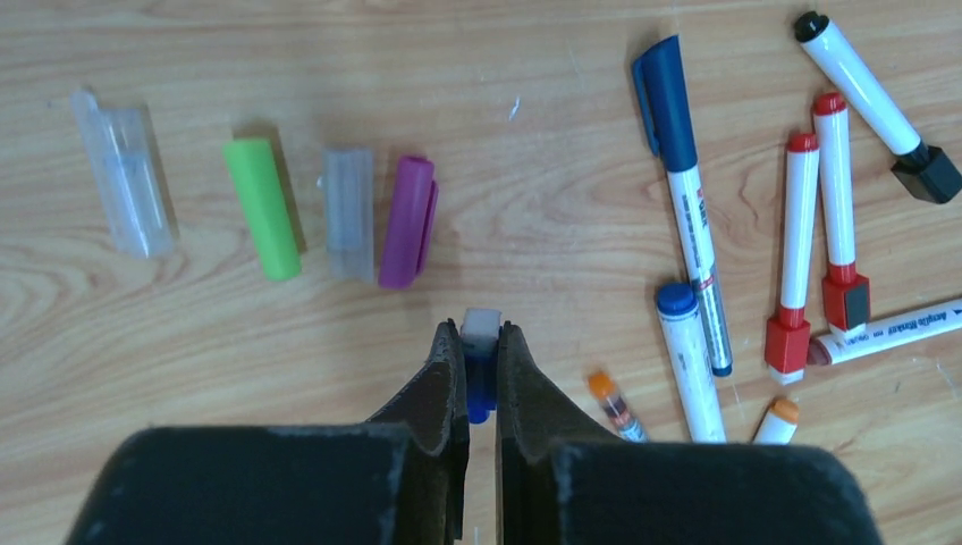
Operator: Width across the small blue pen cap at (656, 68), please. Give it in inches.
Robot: Approx. 0.6 inches
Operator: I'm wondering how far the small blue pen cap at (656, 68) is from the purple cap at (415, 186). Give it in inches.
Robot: Approx. 3.2 inches
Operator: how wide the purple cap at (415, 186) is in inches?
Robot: Approx. 0.6 inches
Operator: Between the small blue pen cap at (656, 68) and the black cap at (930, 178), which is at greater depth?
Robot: The black cap
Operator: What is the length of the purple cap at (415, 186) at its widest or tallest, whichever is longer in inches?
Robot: Approx. 1.7 inches
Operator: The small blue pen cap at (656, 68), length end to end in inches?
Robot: Approx. 1.6 inches
